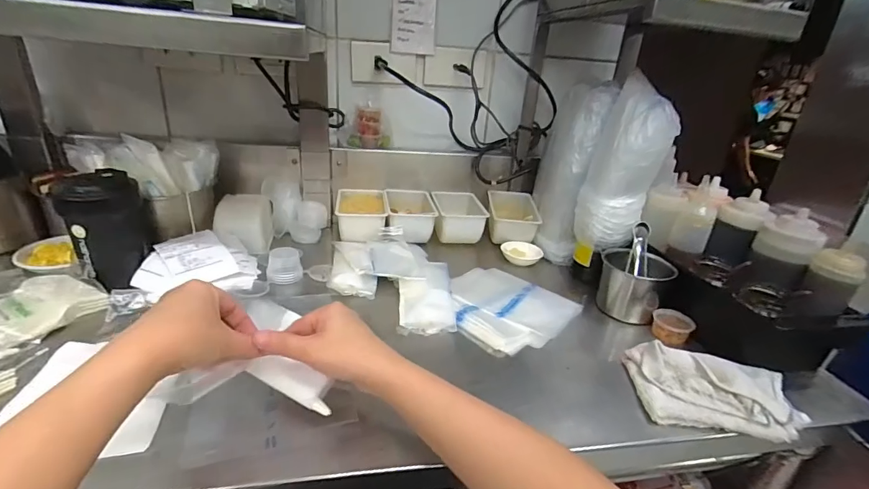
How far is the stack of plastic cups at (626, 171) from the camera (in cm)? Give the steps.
Opposite edges: (659, 95), (594, 248)
Real size ≈ 24.6 cm
Apparent size = √((659 − 594)² + (248 − 95)²) = 166 px
Focal length ≈ 410 px
Depth = focal length × real size / apparent size = 410 × 24.6 / 166 = 60.8 cm
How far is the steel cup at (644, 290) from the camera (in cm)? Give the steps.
Opposite edges: (600, 276), (677, 276)
Real size ≈ 11.6 cm
Apparent size = 677 − 600 = 77 px
Depth = focal length × real size / apparent size = 410 × 11.6 / 77 = 61.8 cm
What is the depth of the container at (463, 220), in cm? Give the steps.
Opposite edges: (436, 217), (488, 217)
Real size ≈ 10.2 cm
Apparent size = 488 − 436 = 52 px
Depth = focal length × real size / apparent size = 410 × 10.2 / 52 = 80.4 cm
